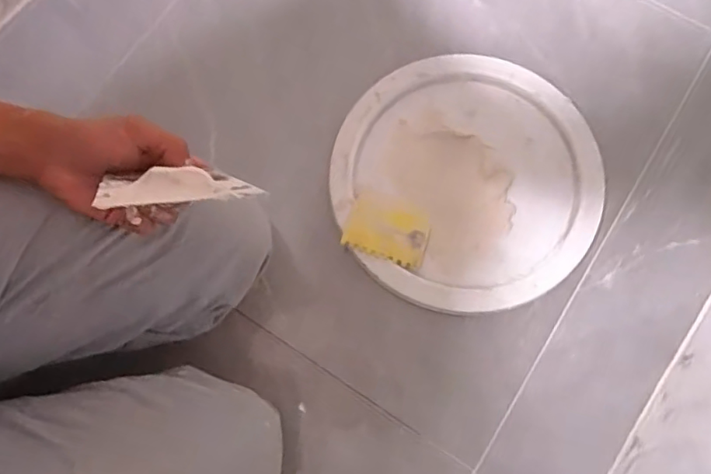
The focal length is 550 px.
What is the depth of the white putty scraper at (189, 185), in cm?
37.7
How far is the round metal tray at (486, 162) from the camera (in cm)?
62.2
